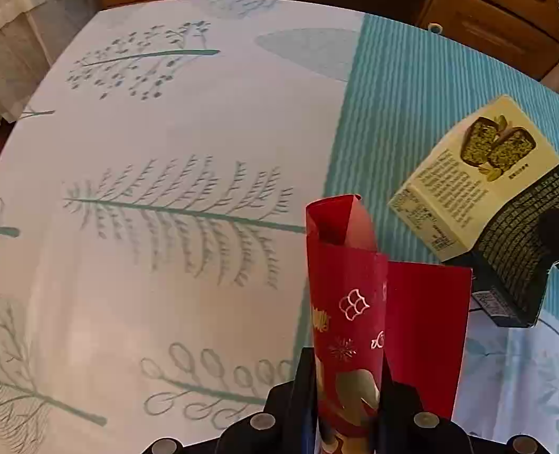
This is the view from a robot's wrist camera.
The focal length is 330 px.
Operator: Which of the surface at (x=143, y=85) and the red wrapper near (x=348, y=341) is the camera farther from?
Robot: Looks like the surface at (x=143, y=85).
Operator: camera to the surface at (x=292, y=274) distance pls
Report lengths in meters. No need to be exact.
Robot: Looks like 0.13 m.
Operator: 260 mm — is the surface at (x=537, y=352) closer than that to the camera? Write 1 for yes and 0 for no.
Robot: 1
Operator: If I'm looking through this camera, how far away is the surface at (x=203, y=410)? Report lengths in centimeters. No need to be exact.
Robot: 11 cm from the camera.
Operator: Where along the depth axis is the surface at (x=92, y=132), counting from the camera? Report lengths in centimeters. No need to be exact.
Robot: 16 cm or so.
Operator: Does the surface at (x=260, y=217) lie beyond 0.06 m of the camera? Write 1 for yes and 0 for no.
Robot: 1
